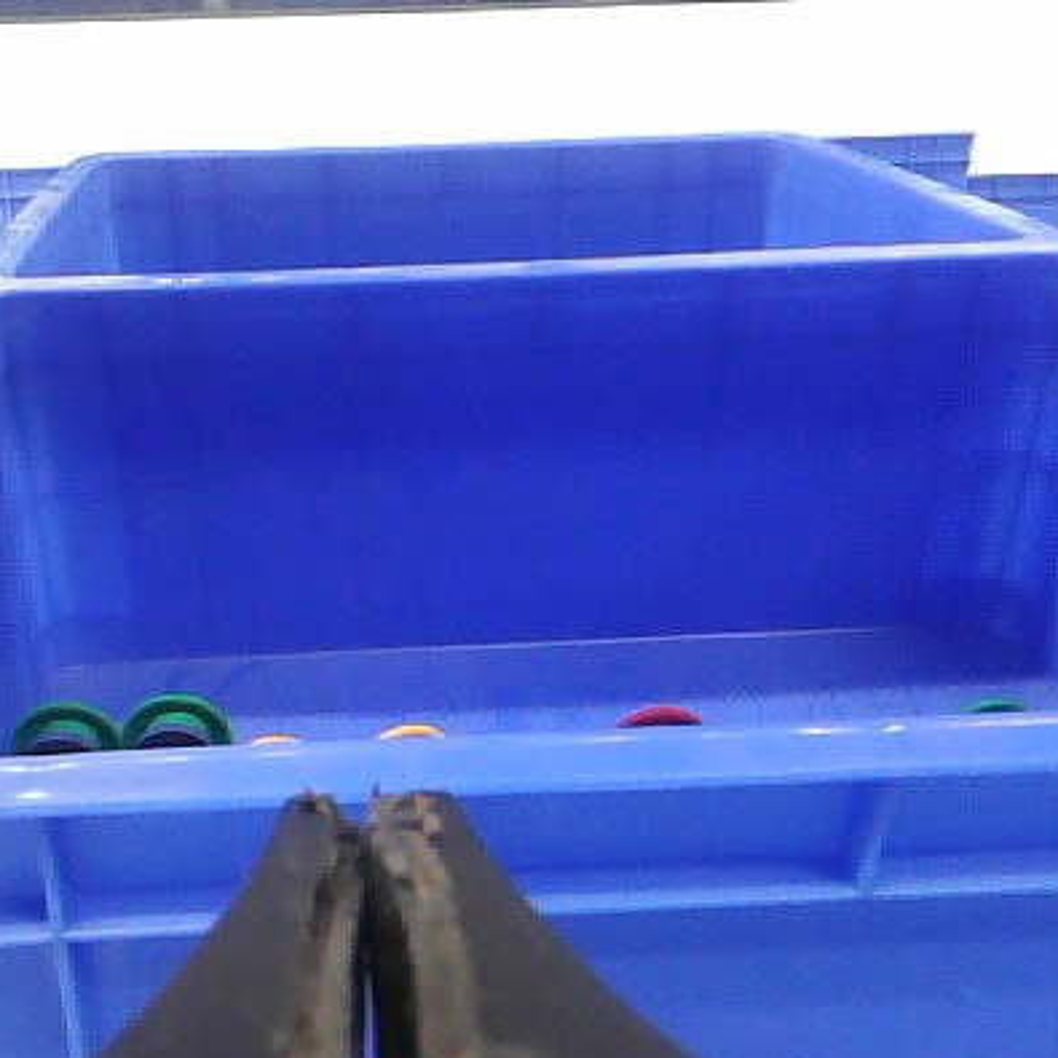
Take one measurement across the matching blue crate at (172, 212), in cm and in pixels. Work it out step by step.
Real size ≈ 43.4 cm
Edges: (21, 218), (947, 190)
Size in pixels = √((947 - 21)² + (218 - 190)²) = 926 px
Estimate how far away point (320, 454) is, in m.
0.505
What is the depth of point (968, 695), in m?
0.511
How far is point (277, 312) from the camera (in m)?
0.479
